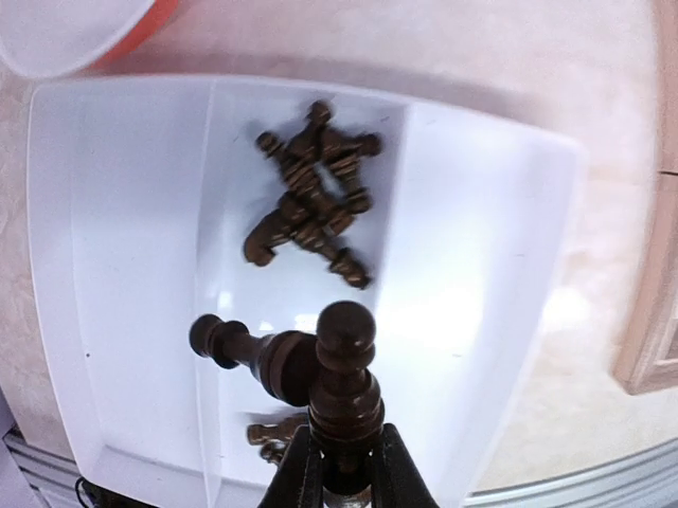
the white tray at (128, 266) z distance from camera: 18.9 cm.
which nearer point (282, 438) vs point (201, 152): Point (201, 152).
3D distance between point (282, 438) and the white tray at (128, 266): 13.4 cm.
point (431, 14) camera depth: 15.4 cm.
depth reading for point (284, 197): 16.8 cm.
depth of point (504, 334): 19.5 cm.
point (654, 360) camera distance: 17.6 cm.
